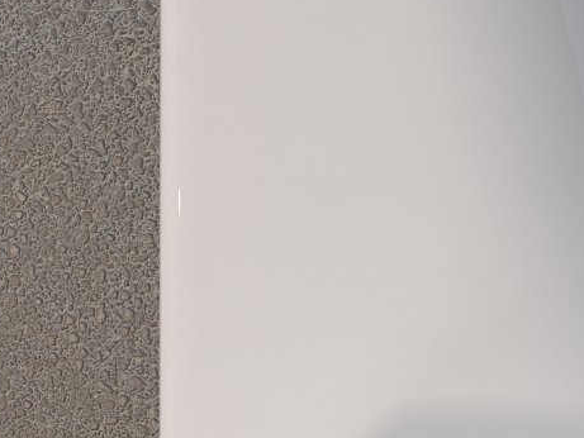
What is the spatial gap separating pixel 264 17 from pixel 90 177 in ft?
1.79

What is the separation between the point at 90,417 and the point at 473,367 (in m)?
0.59

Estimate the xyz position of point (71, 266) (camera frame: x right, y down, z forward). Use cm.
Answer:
(-19, 4, 98)

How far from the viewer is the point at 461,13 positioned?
46 cm

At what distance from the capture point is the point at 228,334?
457mm

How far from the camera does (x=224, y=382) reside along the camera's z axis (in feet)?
1.50

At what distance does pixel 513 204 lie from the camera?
45 cm

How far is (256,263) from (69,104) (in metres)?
0.57

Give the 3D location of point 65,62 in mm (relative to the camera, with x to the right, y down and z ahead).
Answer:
(-193, -133, 990)

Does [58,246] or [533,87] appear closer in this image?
[533,87]

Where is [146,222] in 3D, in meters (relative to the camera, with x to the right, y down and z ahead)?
(-0.12, 0.00, 0.98)

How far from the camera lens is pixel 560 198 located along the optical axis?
1.51 ft

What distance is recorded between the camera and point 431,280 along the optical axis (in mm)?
452

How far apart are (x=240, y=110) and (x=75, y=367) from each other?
56 centimetres

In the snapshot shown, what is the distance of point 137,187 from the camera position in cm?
98

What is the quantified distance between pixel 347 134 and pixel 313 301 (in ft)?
0.23

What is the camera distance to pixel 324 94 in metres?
0.46

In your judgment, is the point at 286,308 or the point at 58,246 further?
the point at 58,246

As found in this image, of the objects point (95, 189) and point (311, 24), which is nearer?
point (311, 24)

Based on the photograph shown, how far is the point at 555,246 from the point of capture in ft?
1.49

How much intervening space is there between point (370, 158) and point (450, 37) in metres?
0.06
